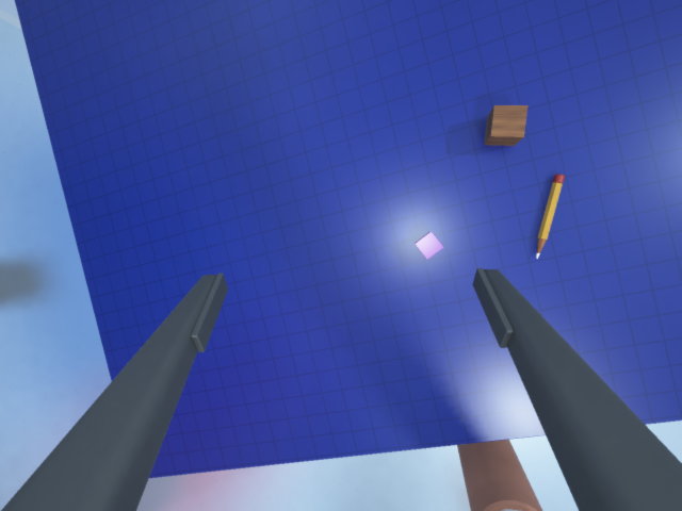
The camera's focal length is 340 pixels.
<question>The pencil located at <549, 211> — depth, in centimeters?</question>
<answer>Approximately 40.3 cm.</answer>
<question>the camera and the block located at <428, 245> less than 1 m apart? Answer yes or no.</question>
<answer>Yes</answer>
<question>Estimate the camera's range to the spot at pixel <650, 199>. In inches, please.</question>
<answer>The camera is 15.4 in from the spot at pixel <650, 199>.</answer>
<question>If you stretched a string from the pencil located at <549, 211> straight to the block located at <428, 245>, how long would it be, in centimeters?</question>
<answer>Best guess: 14.4 cm.</answer>
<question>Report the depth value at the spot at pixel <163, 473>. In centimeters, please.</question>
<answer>About 54.9 cm.</answer>
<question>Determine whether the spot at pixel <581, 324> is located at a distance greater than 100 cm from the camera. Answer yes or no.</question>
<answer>No</answer>
